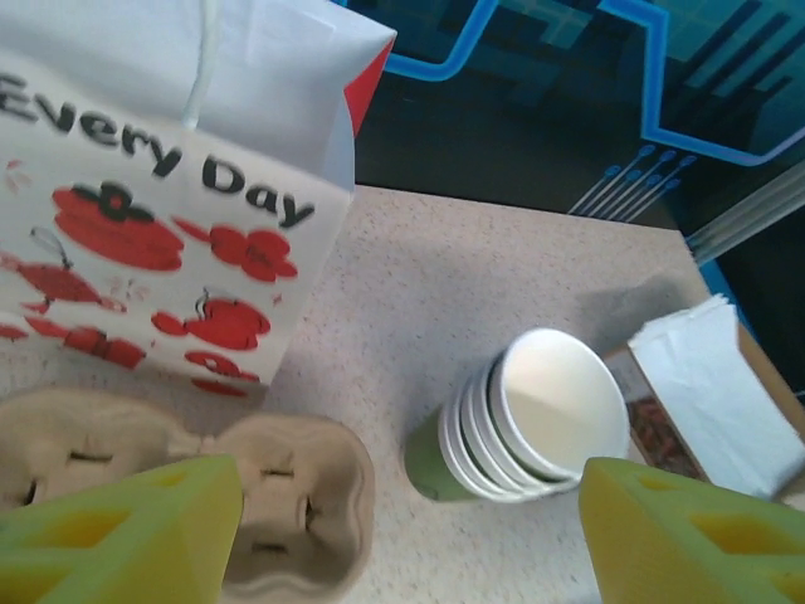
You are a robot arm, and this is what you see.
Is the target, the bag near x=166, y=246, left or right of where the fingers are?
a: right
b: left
b
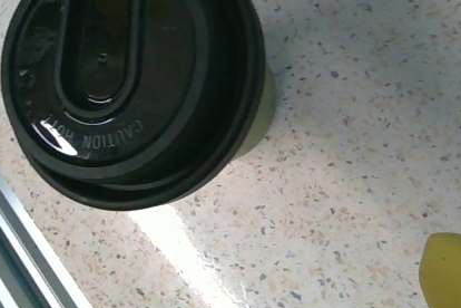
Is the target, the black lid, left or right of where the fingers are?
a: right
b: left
b
